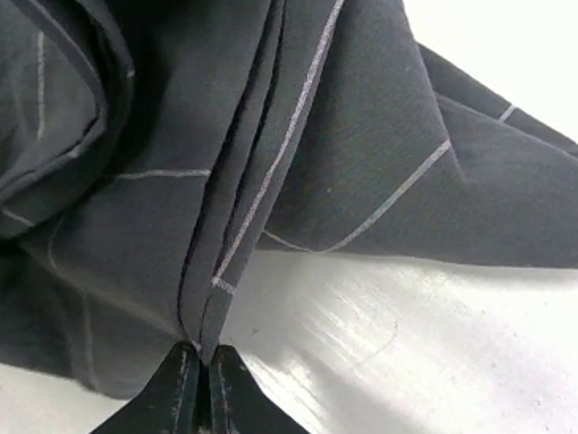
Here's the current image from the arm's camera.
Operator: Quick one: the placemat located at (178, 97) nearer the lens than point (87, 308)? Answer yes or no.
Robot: yes
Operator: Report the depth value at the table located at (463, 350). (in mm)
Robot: roughly 176 mm
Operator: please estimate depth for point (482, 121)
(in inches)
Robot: roughly 6.7 in
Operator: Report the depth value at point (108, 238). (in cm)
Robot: roughly 15.6 cm
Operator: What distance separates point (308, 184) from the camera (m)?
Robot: roughly 0.155 m
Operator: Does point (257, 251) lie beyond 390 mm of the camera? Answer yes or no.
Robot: no
